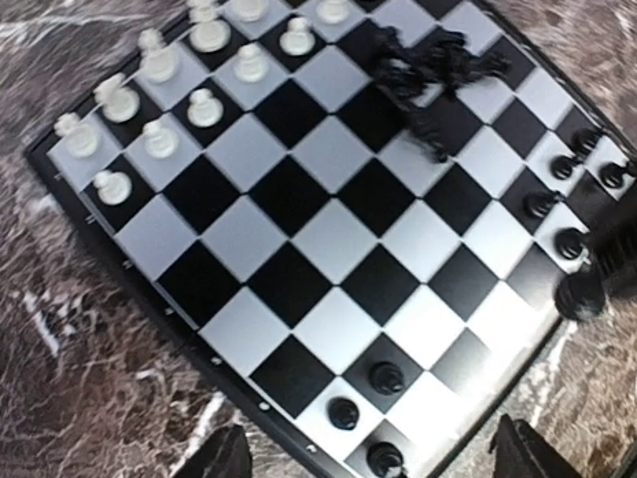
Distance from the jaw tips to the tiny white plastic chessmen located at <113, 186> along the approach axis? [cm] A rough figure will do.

13cm

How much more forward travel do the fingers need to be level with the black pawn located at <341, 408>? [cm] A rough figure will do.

9cm

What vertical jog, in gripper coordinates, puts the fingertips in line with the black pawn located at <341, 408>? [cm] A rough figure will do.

9cm down

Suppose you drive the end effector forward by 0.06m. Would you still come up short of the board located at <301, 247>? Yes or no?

yes

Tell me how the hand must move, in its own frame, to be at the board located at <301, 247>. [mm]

33mm left, then 29mm down, then 138mm forward

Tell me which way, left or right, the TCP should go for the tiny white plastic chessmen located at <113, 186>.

left

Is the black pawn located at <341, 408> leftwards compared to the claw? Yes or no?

yes

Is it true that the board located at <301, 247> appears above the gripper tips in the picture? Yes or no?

yes

